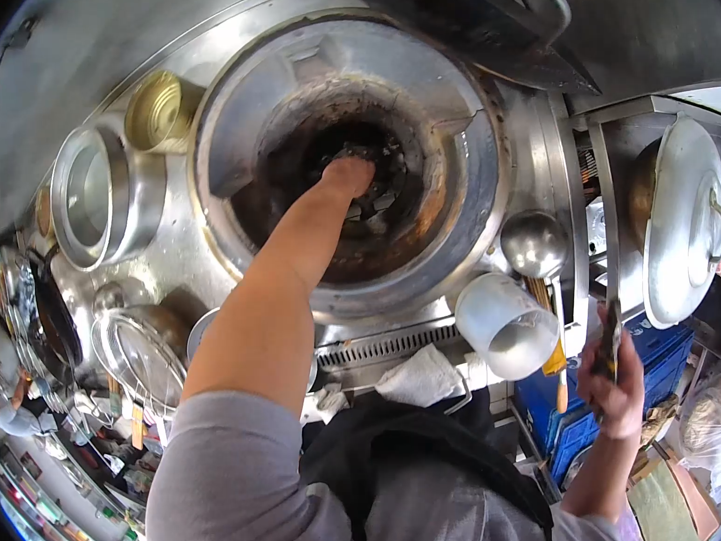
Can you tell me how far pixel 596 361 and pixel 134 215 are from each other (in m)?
0.79

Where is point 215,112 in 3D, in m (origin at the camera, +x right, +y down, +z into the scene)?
(-0.215, -0.229, 0.332)

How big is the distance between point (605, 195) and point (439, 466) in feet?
1.63

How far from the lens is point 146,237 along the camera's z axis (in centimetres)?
52.1

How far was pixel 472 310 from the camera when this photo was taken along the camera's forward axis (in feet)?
1.47

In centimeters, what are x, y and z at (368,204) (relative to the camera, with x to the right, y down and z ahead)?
(2.0, -16.4, 69.6)

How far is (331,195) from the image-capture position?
0.37 metres

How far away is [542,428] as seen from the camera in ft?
3.38

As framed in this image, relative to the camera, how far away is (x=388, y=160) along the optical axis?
0.71 metres

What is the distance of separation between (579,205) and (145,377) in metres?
1.02

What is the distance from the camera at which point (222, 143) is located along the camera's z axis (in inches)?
14.11

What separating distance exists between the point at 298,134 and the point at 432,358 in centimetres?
55.3

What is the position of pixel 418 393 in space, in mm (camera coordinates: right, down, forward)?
(109, 233, 500)

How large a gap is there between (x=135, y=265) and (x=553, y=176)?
99.4 centimetres

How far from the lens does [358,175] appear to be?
45.1 cm

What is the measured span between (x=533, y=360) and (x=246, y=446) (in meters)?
0.49

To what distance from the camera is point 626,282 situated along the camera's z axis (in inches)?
14.60

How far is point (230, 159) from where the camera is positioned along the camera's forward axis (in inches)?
15.13
